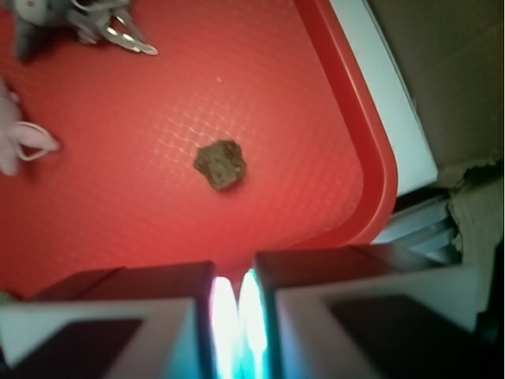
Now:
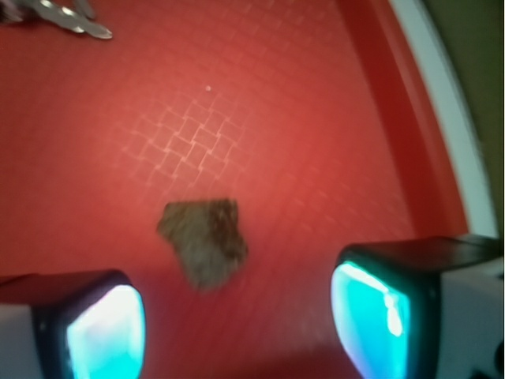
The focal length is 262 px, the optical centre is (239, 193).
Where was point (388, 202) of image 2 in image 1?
[340, 143]
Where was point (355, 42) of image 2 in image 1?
[313, 41]
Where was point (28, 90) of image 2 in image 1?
[108, 88]
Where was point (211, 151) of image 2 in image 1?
[223, 118]
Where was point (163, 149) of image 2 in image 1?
[194, 118]
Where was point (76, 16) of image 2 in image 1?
[134, 40]
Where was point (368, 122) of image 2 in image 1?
[324, 93]
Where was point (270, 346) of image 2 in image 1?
[266, 237]
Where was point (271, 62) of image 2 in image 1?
[257, 60]
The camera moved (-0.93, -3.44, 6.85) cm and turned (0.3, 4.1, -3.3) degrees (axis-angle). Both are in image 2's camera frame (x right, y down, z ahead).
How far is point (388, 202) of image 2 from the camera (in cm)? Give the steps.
Same point in image 1: (340, 143)
Lens distortion: small
Corrected for the turn = (340, 143) rotated by (-0.3, -4.1, 3.3) degrees = (322, 151)
Disparity in x = 322 - 388 = -66 px
Pixels from centre = 322 - 239 = 83 px
Depth = (focal length * move right - pixels from centre * move ahead) / disparity = (262 * (-0.93) - 83 * 6.85) / (-66) = (-243.66 - 568.55) / (-66) = -812.21 / (-66) = 12.3 cm
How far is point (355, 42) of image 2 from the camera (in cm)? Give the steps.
Same point in image 1: (313, 41)
Lens distortion: too large to triangulate
Depth by eye ≈ 12.0 cm
